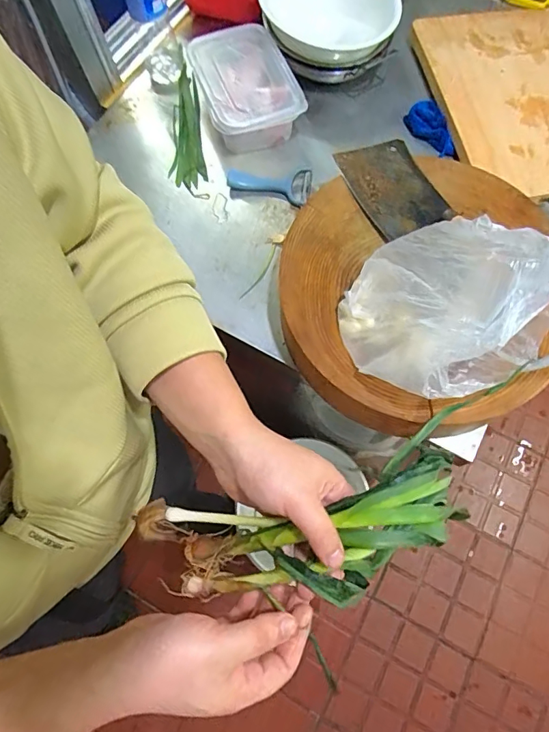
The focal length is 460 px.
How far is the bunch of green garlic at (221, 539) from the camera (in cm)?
39.4
